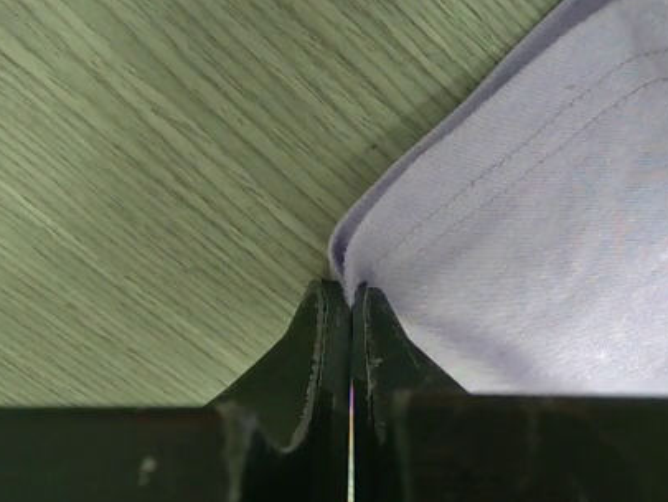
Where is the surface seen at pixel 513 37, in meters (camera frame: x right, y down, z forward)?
(0.039, -0.047, 0.138)

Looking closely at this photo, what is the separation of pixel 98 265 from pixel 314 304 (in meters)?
0.055

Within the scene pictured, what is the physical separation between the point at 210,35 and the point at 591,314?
0.111 meters

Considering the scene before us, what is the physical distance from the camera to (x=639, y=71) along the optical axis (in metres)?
0.141

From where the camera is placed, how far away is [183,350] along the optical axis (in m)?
0.157

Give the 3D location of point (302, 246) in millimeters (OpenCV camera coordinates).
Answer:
(-7, -1, 151)

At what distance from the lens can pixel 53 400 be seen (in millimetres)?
160

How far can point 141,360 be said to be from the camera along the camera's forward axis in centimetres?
15.8

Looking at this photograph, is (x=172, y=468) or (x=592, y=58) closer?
(x=172, y=468)

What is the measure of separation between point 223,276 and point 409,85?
61 mm

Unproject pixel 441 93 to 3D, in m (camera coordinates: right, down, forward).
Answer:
(0.024, -0.035, 0.141)

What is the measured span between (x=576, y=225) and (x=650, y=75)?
0.038 metres

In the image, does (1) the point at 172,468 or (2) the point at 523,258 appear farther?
(2) the point at 523,258

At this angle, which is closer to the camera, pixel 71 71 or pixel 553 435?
pixel 553 435

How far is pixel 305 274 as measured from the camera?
153mm

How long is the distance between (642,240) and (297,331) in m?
0.091

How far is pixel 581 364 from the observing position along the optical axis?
163 millimetres

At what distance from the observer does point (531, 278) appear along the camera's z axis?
154 mm

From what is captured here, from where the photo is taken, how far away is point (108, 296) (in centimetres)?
15.2

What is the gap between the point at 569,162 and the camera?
14.6 cm

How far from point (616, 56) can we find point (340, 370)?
97mm
